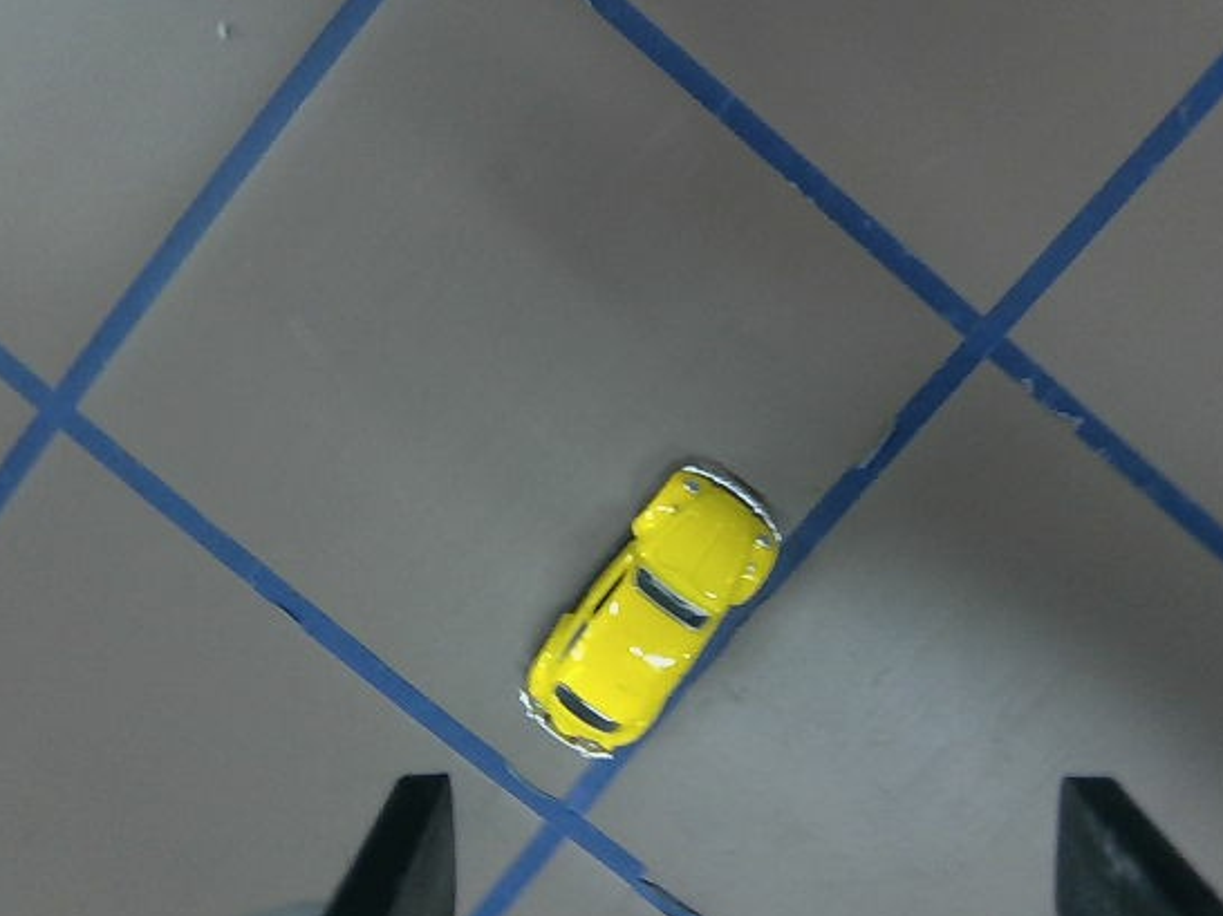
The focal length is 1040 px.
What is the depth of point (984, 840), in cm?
36.8
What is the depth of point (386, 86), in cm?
34.0
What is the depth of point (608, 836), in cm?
37.5
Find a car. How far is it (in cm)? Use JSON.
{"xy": [704, 540], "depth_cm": 35.2}
